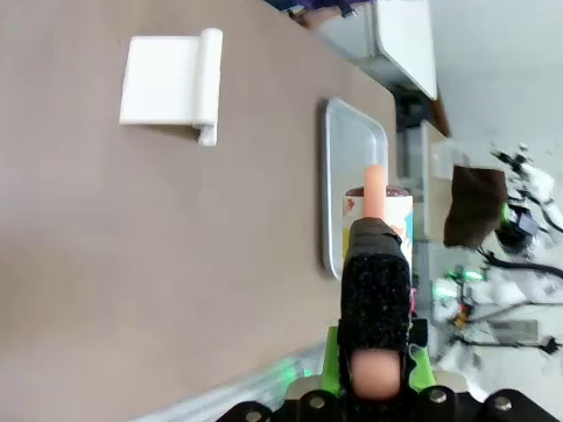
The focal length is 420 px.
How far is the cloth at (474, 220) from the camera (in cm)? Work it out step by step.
Physical size: about 14.4 cm
Opposite edges: (470, 248), (483, 169)
Size in pixels = sqrt((483 - 470)^2 + (248 - 169)^2) = 80 px
Distance = focal length * physical size / size in pixels = 420 * 14.4 / 80 = 75.6 cm
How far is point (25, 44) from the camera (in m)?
0.310
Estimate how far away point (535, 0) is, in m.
2.416
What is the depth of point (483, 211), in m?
0.726
